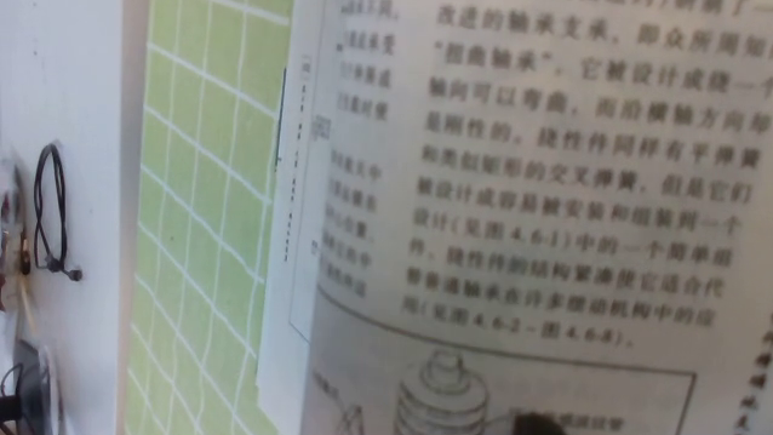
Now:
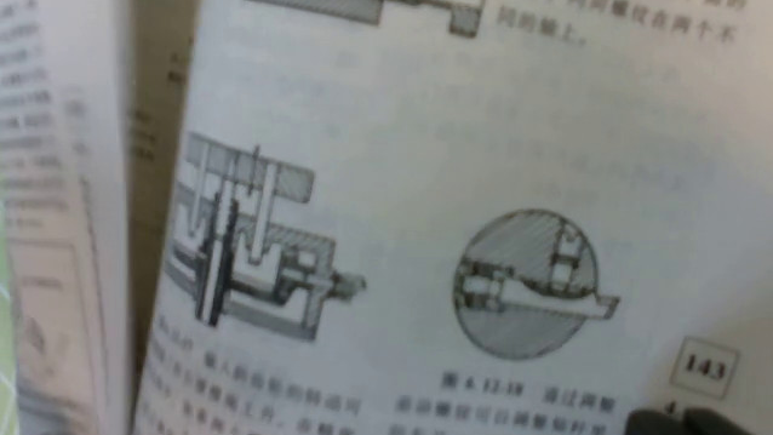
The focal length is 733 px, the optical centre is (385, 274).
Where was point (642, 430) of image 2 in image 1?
on the gripper
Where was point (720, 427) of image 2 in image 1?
on the gripper
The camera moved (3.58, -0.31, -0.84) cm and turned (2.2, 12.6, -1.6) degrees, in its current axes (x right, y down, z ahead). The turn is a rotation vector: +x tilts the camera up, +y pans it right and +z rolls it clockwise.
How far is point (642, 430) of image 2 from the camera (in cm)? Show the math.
Match in image 1: it moves with the camera, so can't triangulate
Depth ≈ 11.0 cm
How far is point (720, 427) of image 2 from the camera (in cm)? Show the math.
Match in image 1: it moves with the camera, so can't triangulate
Depth ≈ 11.1 cm
